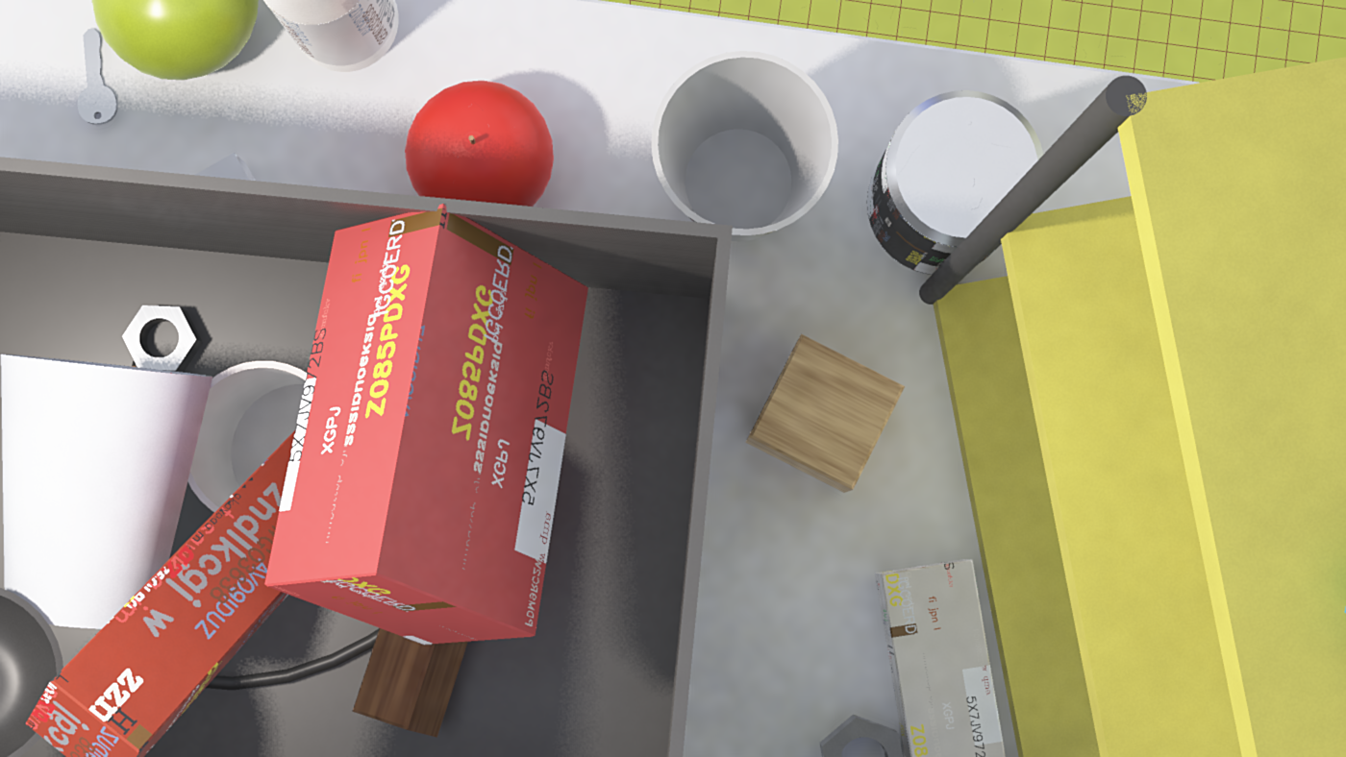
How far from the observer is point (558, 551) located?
43.01 inches

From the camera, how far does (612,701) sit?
1.086m

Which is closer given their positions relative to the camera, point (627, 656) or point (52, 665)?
point (52, 665)

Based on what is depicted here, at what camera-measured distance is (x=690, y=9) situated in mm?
2011

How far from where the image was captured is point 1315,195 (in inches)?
24.48

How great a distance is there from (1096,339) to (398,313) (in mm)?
281

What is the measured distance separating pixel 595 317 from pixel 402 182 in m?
0.122

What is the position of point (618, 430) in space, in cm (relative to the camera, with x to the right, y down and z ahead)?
(-2.8, 2.7, 109.7)

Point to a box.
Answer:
(431,431)

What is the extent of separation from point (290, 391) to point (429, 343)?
0.246 meters

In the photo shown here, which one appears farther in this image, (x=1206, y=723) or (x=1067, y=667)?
(x=1067, y=667)

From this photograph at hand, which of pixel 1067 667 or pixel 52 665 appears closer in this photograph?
pixel 52 665

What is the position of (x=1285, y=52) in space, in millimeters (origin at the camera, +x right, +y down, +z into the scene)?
(570, -304, 2007)

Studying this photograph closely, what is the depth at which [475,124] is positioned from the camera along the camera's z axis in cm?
104.5

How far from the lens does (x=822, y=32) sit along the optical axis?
43.99 inches

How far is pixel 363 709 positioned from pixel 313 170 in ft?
0.911

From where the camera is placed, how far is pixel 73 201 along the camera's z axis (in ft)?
3.158

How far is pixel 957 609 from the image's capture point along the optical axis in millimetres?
1060
